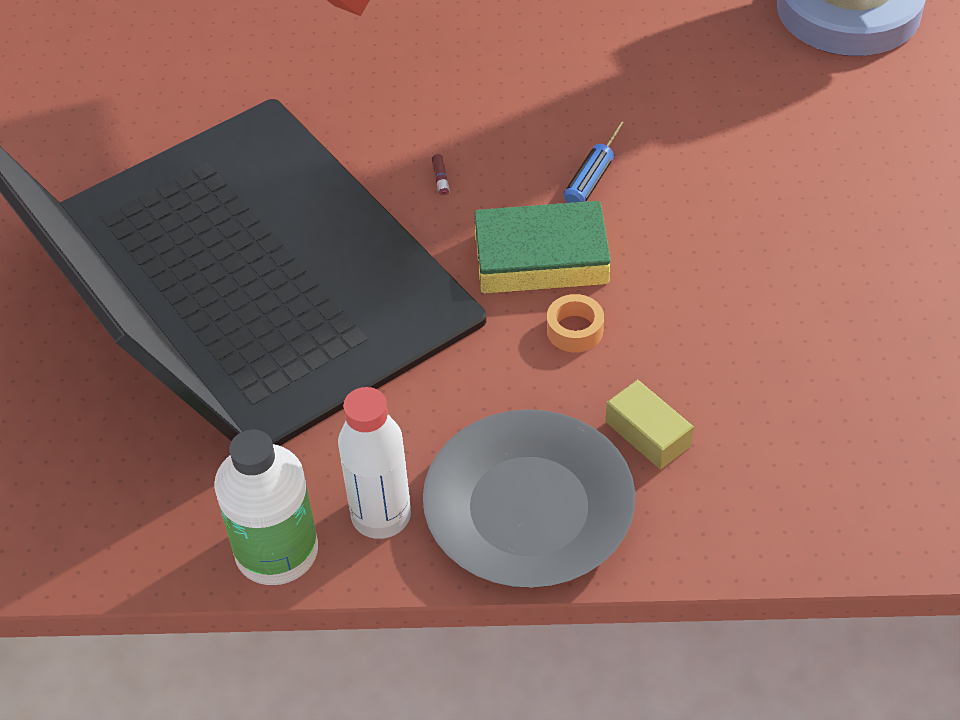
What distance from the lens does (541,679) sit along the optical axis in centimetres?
179.0

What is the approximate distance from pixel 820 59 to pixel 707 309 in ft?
1.119

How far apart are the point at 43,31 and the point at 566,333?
660 millimetres

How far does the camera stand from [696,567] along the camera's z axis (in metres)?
1.168

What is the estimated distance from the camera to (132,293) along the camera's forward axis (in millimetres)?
1337

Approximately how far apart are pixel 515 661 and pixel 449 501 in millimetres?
656

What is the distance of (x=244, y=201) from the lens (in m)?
1.401

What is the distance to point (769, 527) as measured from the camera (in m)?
1.188

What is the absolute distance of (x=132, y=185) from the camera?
1.418 metres

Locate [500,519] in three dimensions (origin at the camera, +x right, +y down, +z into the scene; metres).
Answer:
(0.016, 0.121, 1.195)

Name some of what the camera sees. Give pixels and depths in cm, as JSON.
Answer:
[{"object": "screwdriver", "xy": [590, 172], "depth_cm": 139.7}, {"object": "battery", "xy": [440, 175], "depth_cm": 141.7}]

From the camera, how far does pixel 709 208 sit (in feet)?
4.579

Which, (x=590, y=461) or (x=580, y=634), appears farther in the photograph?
(x=580, y=634)

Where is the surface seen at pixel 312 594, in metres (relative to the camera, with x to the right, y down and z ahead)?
(-0.124, 0.174, 1.163)

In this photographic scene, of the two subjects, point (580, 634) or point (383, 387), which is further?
point (580, 634)

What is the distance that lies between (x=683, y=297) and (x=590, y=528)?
0.250m

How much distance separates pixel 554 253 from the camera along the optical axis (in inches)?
52.19

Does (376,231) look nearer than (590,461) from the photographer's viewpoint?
No
